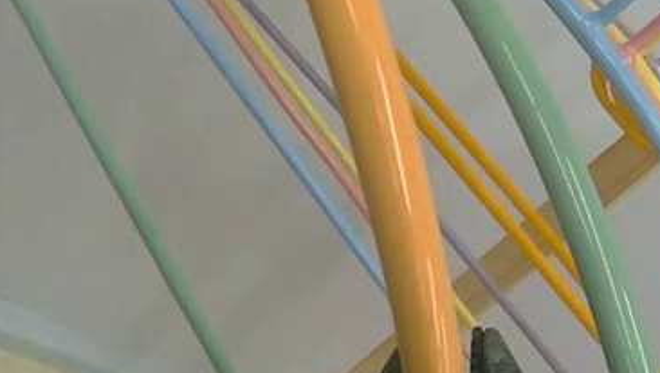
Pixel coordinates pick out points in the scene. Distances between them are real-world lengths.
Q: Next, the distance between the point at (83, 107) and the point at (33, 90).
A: 31 mm
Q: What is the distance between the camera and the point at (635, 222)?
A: 632 mm
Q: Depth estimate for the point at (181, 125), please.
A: 568 mm
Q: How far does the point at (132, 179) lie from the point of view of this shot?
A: 592 mm
